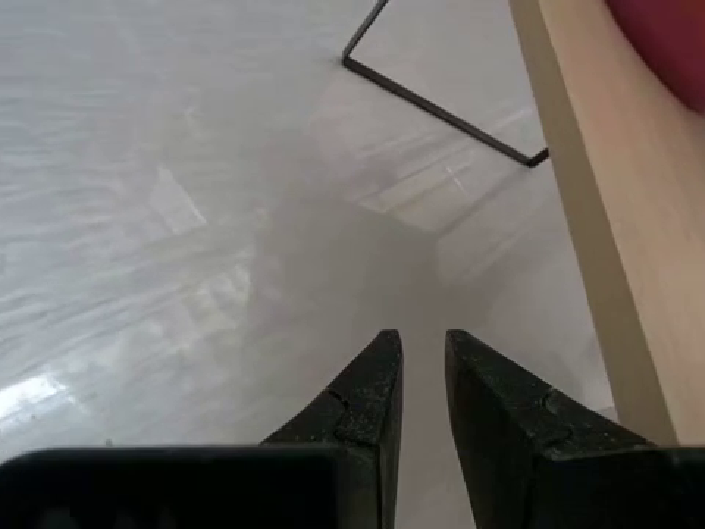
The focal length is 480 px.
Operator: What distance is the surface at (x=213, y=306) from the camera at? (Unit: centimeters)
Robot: Its depth is about 21.1 centimetres.
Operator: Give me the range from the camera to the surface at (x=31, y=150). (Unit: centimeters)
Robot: It's roughly 19.8 centimetres from the lens.
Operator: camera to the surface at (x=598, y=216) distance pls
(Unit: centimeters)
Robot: It's about 12.7 centimetres away.
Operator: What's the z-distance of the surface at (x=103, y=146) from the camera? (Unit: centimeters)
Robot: About 21.6 centimetres.
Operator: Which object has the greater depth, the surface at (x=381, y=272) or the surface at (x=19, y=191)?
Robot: That's the surface at (x=381, y=272).
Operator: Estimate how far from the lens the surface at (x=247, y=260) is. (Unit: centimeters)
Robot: I'd estimate 22.9 centimetres.
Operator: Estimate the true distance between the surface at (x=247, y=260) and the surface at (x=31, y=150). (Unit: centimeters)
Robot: ~9.6 centimetres
